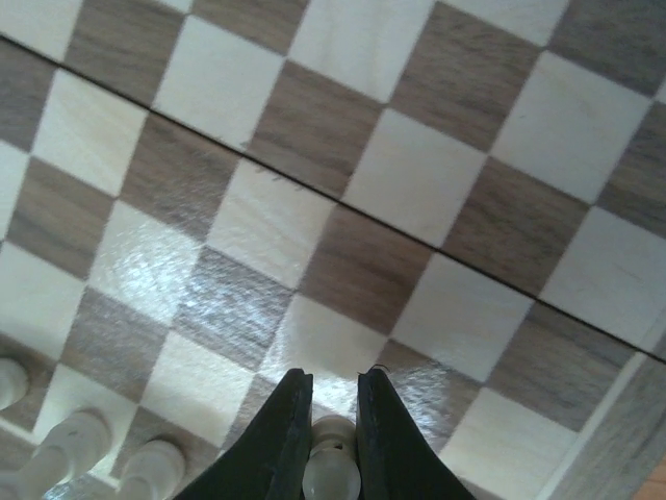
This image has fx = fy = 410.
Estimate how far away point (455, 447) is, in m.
0.122
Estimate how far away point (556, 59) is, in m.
0.104
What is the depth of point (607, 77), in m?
0.104
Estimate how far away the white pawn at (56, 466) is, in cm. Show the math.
True span ≈ 1.4 cm
Edge pixels: (39, 446), (69, 481)
Span in pixels = √((69 - 39)² + (481 - 446)²) = 46 px
Distance from the camera = focal length × true span / span in pixels = 410 × 1.4 / 46 = 12.5 cm
